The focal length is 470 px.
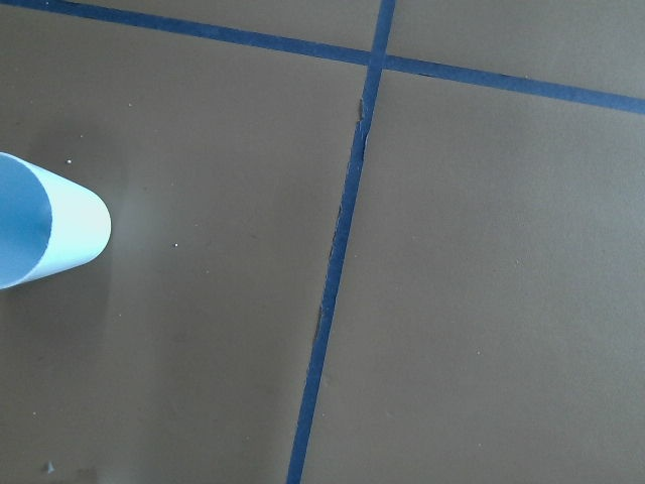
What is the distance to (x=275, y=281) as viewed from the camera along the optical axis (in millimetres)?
332

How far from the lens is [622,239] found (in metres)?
0.32

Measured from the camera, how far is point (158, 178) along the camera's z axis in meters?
0.34

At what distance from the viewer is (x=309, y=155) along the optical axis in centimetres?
33.1

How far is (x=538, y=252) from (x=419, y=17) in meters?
0.18

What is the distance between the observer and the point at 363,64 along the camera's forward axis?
1.079 ft

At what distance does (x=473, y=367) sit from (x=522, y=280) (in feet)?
0.23

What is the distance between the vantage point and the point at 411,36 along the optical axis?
32.7 centimetres

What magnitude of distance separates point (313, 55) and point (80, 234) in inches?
7.72

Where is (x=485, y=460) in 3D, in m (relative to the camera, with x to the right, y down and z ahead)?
(0.113, 0.153, 0.324)

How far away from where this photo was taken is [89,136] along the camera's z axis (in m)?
0.34

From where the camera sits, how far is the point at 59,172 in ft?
1.11

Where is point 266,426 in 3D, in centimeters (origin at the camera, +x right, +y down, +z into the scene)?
(-4.1, 13.2, 33.2)

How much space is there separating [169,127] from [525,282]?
0.27 m

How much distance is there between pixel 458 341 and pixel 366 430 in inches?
3.54

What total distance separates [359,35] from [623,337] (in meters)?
0.28

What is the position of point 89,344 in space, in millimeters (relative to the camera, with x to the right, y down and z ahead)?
(-170, 75, 338)

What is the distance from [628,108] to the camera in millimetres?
321
